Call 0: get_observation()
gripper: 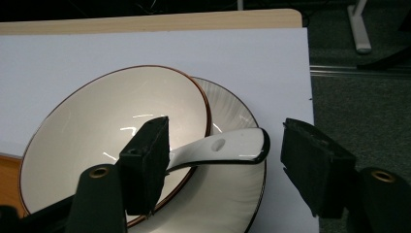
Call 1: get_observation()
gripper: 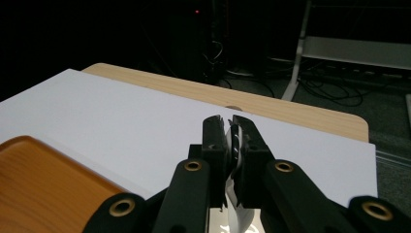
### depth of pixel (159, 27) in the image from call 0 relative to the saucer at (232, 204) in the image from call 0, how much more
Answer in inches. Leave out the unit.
9.4

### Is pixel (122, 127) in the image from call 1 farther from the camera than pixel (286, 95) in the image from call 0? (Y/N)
Y.

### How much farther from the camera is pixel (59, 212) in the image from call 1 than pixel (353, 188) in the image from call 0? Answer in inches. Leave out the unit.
8.6

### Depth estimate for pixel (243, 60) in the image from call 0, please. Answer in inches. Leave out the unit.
10.0

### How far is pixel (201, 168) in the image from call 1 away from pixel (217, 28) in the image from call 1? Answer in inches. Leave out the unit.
71.6

